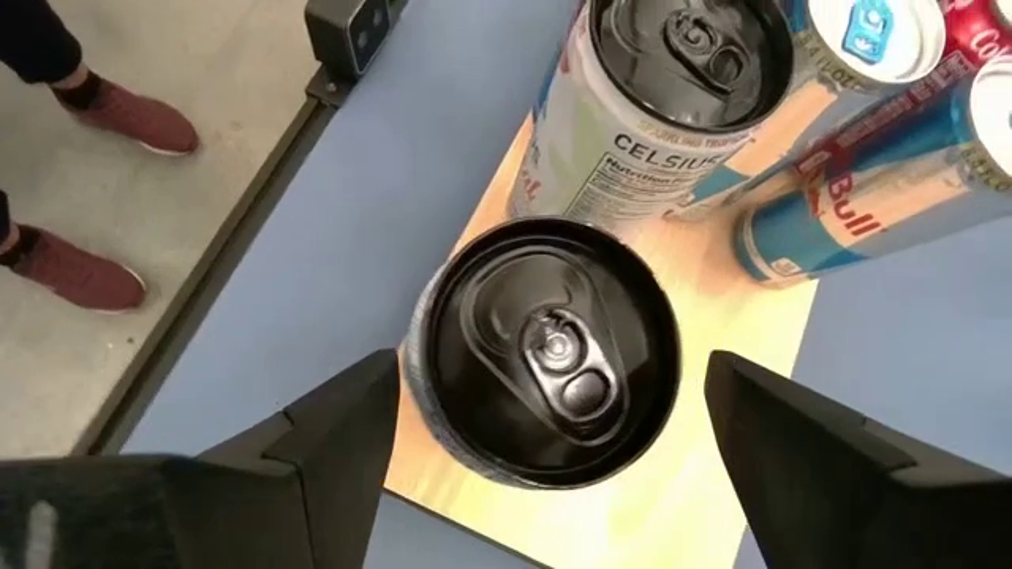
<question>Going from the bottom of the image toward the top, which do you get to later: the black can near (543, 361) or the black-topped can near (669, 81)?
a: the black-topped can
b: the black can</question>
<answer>a: the black-topped can</answer>
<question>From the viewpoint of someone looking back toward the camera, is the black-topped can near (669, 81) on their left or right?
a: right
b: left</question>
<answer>b: left</answer>
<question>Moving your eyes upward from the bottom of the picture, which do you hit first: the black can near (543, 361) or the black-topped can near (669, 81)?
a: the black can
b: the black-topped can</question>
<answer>a: the black can</answer>
